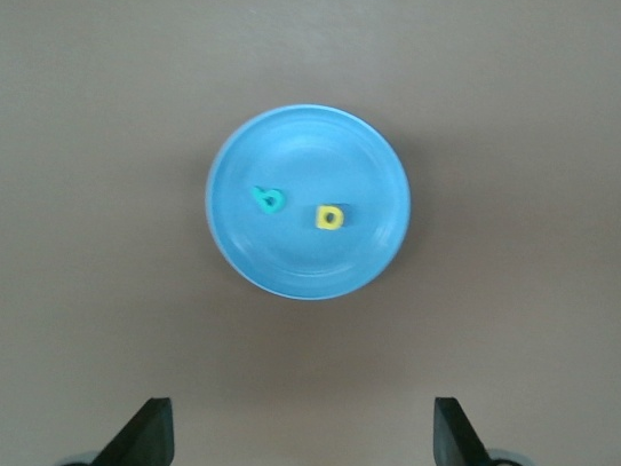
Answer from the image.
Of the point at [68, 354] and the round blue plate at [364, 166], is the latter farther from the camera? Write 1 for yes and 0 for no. 0
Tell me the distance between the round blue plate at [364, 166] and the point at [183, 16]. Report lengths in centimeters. Approximately 21.6 centimeters
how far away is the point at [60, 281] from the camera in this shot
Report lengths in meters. Approximately 0.494 meters
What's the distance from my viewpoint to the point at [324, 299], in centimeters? Approximately 49.3 centimeters
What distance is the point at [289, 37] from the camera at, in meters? Approximately 0.413 meters
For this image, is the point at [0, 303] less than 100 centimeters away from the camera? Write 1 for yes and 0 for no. 1
